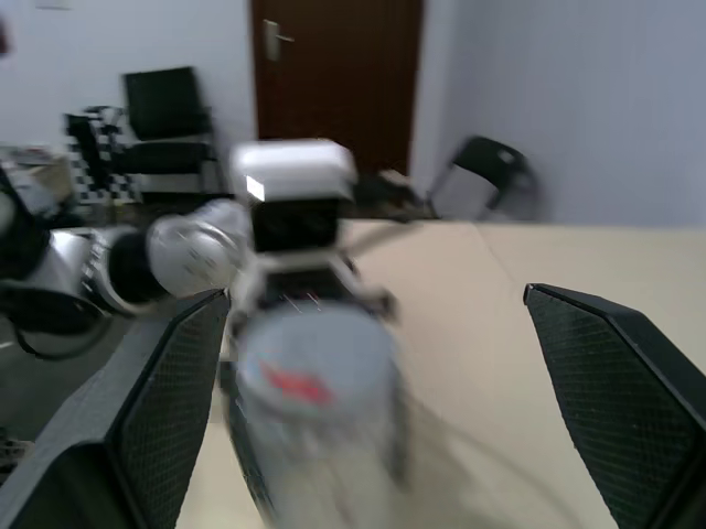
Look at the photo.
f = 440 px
How far into the scene is the surface at 645,384, counting from the camera in millimetres?
Its depth is about 64 millimeters.
Which is more close to camera, the surface at 346,424 or the surface at 22,335?
Should be the surface at 346,424.
For my depth test, please say which of the surface at 204,269 and the surface at 160,500 is the farther object.
The surface at 204,269 is further.
Kindly provide the distance between the surface at 135,436 and the surface at 609,450. Give it in millimetres.
About 75 millimeters.
Estimate how far from the lens the surface at 135,436 is. Give it in millimetres.
Somewhere near 60 millimeters.
